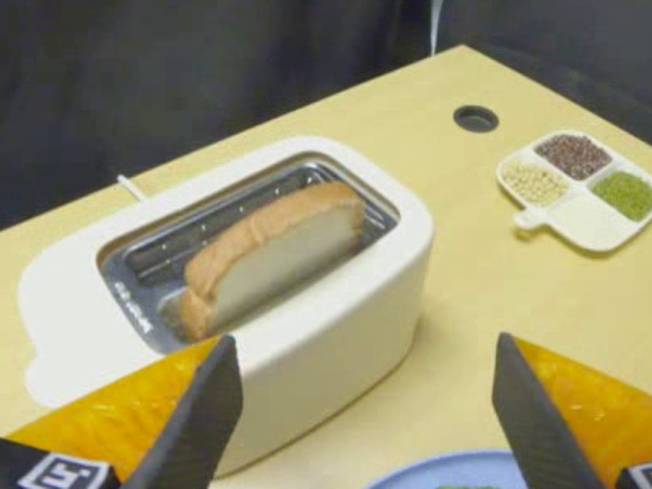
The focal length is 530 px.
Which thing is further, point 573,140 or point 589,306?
point 573,140

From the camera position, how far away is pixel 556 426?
98 mm

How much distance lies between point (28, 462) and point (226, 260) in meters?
0.126

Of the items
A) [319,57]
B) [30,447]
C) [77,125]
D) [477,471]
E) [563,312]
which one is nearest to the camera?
[30,447]

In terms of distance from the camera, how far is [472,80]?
0.660 m

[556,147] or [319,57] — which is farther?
[319,57]

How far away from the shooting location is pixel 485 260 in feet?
1.518

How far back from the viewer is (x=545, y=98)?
63.2 centimetres

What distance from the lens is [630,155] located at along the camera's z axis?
551mm

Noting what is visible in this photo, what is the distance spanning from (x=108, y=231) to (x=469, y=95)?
1.718ft

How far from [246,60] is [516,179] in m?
0.393

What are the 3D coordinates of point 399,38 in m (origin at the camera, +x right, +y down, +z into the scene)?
(0.116, -0.384, 0.802)

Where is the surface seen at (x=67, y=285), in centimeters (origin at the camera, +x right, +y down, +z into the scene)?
(-12.5, 2.8, 23.8)

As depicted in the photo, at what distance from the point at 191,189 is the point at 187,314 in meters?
0.097

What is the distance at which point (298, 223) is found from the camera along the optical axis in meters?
0.207

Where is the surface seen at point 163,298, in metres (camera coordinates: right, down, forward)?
(-0.076, 0.031, 0.244)

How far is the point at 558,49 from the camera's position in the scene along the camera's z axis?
2.257 feet

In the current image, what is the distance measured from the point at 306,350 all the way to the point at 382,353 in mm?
106

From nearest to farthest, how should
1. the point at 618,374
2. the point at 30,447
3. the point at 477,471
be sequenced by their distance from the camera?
the point at 30,447, the point at 477,471, the point at 618,374

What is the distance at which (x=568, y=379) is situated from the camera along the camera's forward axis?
11.9cm

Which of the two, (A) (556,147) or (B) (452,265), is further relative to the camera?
(A) (556,147)

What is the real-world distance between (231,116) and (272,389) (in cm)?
54.8

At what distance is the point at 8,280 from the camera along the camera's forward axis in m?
0.433
